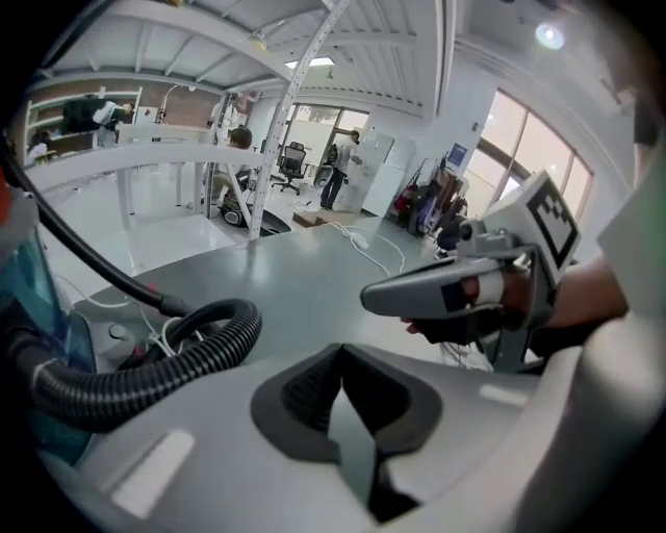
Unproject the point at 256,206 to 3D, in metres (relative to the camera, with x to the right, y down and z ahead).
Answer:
(-0.362, -0.272, 0.635)

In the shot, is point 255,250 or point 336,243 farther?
point 336,243

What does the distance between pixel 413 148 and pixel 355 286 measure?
3.315 metres

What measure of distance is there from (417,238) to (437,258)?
0.865 m

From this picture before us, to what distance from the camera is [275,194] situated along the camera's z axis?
285.6cm

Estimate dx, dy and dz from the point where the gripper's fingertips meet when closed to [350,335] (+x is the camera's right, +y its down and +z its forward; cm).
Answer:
(3.3, 16.0, 35.0)

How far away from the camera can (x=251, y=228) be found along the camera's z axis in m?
0.684

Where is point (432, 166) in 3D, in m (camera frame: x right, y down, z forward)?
(1.780, -1.885, 2.357)

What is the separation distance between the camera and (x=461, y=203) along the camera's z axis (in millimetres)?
2397

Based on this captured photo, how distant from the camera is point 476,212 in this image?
2729mm

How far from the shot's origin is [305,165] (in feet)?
10.902

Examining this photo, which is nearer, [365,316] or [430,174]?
[365,316]

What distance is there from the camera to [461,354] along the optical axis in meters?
0.534

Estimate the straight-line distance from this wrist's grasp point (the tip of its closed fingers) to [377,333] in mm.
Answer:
455

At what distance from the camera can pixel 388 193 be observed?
9.226 feet

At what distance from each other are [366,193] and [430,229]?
4.920 ft

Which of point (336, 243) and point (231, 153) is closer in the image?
point (231, 153)

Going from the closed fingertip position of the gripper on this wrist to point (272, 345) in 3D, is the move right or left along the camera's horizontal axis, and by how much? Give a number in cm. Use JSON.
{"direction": "left", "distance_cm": 16.7}

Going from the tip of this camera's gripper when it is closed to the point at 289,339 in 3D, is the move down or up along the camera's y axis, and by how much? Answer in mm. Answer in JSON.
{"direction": "down", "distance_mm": 137}

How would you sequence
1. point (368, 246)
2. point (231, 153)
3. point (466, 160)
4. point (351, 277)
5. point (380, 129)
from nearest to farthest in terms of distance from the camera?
point (231, 153) < point (351, 277) < point (368, 246) < point (466, 160) < point (380, 129)

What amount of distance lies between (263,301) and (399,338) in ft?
1.579

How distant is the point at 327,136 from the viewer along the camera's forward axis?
3517mm

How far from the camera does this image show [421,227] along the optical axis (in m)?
2.773

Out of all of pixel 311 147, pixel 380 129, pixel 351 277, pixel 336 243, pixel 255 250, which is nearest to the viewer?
pixel 255 250

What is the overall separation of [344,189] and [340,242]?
2.598m

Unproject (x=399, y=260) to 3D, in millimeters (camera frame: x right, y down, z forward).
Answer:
(499, -49, 1206)

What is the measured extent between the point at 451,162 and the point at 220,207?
394.6 cm
